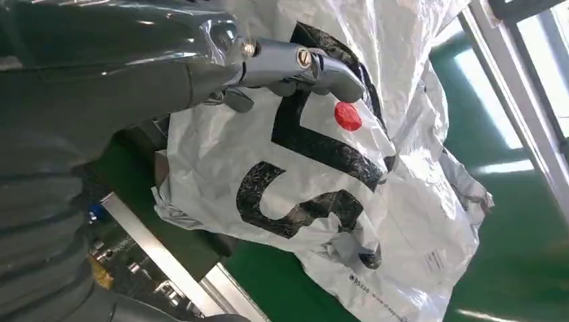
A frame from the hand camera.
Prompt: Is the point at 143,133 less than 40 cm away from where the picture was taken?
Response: yes

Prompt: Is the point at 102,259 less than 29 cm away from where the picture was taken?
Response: yes

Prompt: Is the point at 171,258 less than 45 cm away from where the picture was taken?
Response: yes

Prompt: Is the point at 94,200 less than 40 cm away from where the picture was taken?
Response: yes

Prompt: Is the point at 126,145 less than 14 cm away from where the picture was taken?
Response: no

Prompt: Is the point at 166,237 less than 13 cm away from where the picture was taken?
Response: no

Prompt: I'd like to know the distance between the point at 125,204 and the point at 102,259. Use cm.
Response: 3.9 cm

